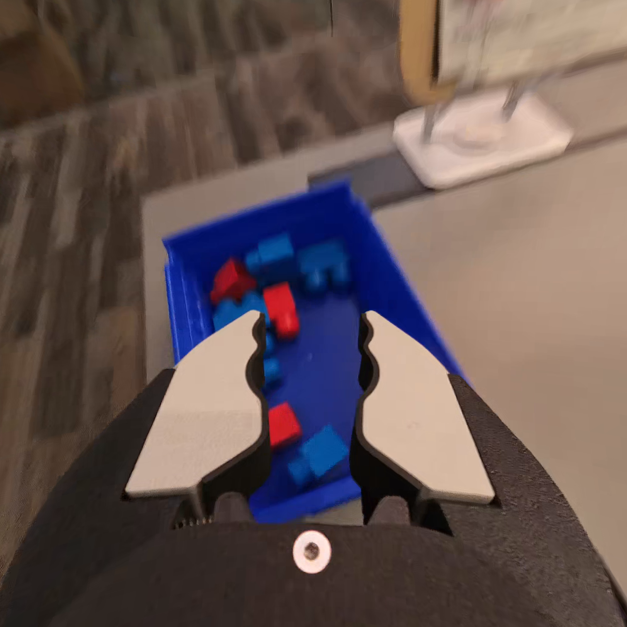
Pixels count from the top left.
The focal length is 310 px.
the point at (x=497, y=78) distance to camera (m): 0.345
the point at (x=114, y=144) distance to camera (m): 2.027
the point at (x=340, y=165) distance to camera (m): 0.518
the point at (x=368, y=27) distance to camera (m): 2.324
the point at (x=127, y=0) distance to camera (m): 3.328
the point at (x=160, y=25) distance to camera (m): 2.886
